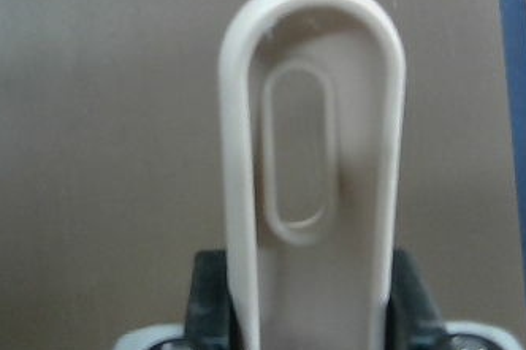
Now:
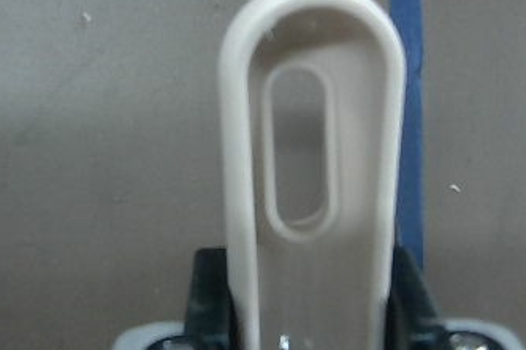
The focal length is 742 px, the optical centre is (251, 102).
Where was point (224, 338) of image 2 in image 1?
on the gripper
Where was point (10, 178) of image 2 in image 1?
out of view
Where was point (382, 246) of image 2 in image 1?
moved
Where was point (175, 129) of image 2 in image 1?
out of view
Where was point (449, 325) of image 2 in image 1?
on the gripper
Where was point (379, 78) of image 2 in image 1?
moved
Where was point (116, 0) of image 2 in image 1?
out of view
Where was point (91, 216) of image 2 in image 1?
out of view
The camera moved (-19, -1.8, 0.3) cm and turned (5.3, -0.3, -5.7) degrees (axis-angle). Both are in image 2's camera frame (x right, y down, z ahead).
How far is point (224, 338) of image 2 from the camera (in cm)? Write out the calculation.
In image 1: it moves with the camera, so can't triangulate
Depth ≈ 11.9 cm
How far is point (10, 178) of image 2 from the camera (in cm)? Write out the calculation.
In image 1: out of view, so can't triangulate
Depth ≈ 21.6 cm
